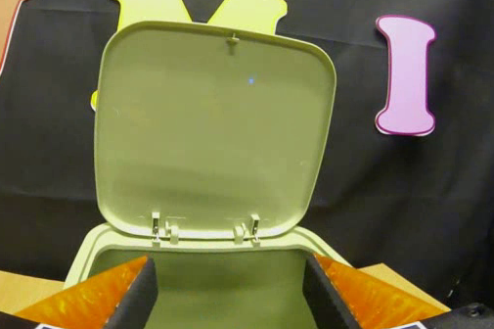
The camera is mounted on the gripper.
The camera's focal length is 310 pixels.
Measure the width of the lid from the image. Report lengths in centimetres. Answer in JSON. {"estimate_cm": 17.9}
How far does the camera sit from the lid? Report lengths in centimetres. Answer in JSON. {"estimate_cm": 22.0}
